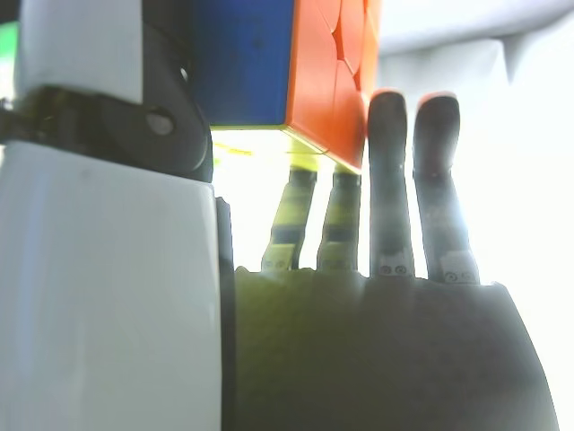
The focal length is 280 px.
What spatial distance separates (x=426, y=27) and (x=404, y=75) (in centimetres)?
5.0

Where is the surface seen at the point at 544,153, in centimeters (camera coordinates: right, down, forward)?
(23.8, -6.4, 27.1)

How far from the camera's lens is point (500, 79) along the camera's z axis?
27.8 cm

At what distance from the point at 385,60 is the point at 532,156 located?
19.1 centimetres

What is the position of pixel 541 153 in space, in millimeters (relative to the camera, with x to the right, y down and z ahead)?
(236, -64, 272)

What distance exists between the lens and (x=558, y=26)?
255 mm

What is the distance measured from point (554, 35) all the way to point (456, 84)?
9.6 centimetres

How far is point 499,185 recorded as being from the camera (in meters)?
0.285

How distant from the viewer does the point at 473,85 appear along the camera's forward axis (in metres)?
0.285

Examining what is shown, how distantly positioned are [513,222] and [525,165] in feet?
0.191

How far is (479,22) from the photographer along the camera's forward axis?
0.271m

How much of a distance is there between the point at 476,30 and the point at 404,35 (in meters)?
0.072

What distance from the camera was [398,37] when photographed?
299mm

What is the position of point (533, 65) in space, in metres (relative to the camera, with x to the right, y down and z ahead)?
(0.227, -0.152, 0.269)

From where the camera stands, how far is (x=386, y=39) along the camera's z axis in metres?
0.303

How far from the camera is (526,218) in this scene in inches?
10.98

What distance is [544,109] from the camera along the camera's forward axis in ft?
0.876

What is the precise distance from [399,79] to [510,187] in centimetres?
16.7
